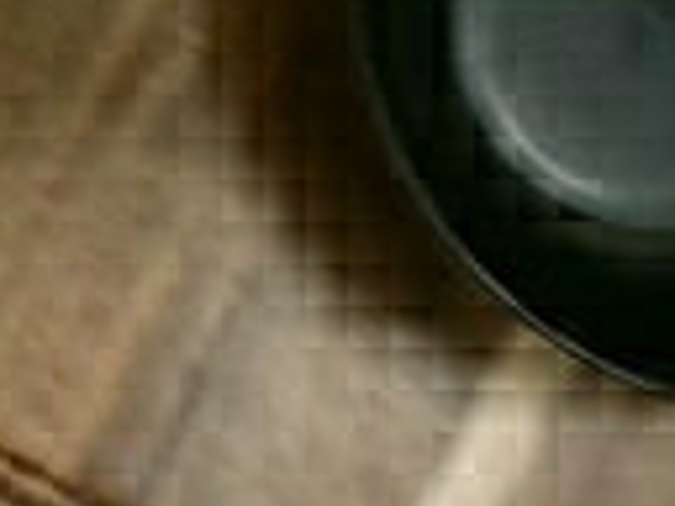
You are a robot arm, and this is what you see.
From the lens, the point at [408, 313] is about 14 in away.
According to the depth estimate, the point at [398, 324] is 14 in from the camera.
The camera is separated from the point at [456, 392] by 15 in.
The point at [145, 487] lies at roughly 14 in from the camera.
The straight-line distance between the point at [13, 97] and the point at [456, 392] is 5 in.
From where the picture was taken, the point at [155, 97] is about 14 in away.
